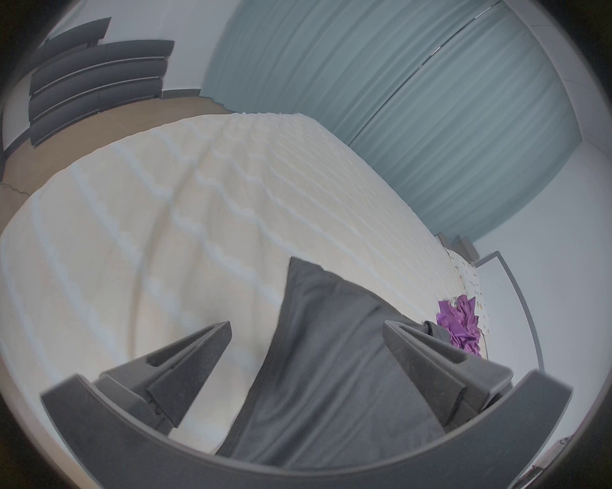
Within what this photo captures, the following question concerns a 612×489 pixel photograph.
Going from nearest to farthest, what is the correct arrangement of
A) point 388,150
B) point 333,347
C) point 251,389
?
point 251,389 < point 333,347 < point 388,150

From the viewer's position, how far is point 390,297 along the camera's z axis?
0.323 meters

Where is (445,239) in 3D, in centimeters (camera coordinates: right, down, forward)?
(154.5, -4.7, 148.7)

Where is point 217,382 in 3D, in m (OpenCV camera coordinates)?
(-0.077, 0.123, 0.108)

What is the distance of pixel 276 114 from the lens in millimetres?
598

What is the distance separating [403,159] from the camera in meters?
1.174

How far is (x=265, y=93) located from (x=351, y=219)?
1522 mm

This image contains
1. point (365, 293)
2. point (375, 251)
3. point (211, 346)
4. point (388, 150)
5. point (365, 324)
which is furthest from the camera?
point (388, 150)

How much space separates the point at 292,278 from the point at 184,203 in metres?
0.168

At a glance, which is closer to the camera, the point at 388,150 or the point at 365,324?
the point at 365,324

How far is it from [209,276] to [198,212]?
8.5cm

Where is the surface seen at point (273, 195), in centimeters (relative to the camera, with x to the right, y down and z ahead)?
(-5.5, -8.6, 28.3)

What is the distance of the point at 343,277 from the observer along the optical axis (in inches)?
10.68

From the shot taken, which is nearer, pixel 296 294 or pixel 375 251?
pixel 296 294

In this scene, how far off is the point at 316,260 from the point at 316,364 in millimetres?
146

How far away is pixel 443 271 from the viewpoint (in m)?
0.768

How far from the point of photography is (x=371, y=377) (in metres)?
0.186

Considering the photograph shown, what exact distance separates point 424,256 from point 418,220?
1.888 feet

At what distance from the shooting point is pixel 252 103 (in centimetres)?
118.7

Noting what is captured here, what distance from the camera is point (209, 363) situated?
0.217 feet

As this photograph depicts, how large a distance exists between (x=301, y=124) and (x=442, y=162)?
1.249 metres

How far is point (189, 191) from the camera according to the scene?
0.620ft

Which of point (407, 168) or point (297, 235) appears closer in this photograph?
point (297, 235)
